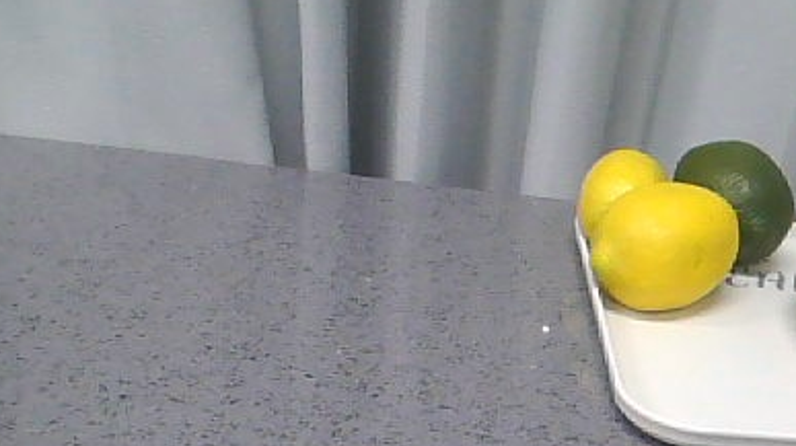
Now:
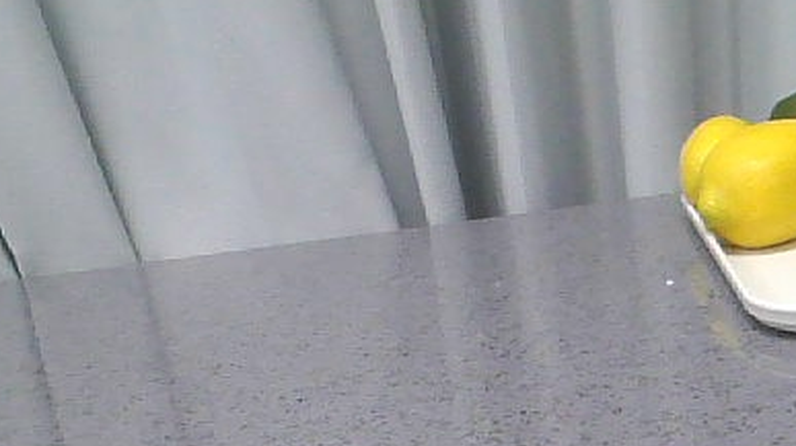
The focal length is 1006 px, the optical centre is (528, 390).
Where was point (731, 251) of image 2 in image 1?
[612, 307]
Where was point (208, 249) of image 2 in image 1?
[51, 131]
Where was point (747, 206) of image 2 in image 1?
[639, 272]
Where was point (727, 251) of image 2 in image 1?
[607, 306]
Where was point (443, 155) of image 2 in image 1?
[337, 98]
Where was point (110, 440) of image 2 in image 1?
out of view
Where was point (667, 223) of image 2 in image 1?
[554, 239]
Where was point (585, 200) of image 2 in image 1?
[476, 182]
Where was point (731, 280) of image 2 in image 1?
[604, 354]
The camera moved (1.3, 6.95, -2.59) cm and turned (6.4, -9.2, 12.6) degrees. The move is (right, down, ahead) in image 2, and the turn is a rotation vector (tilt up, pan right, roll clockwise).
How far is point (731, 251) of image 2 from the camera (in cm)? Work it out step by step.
Match in image 1: (612, 307)
Lens distortion: small
Without the rotation = (612, 307) rotated by (-6.4, 9.2, -12.6) degrees = (768, 384)
Parallax in y = 384 − 251 = 133 px
Pixels from centre = 384 − 390 = -6 px
Depth = (focal length × move down − pixels from centre × move ahead) / parallax = (1006 × 6.95 − (-6) × (-2.59)) / 133 = (6991.7 − 15.54) / 133 = 6976.16 / 133 = 52.5 cm
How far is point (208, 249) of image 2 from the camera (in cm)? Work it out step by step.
Match in image 1: (51, 131)
Lens distortion: small
Without the rotation = (51, 131) rotated by (-6.4, 9.2, -12.6) degrees = (212, 343)
Parallax in y = 343 − 249 = 94 px
Pixels from centre = 343 − 390 = -47 px
Depth = (focal length × move down − pixels from centre × move ahead) / parallax = (1006 × 6.95 − (-47) × (-2.59)) / 94 = (6991.7 − 121.73) / 94 = 6869.97 / 94 = 73.1 cm
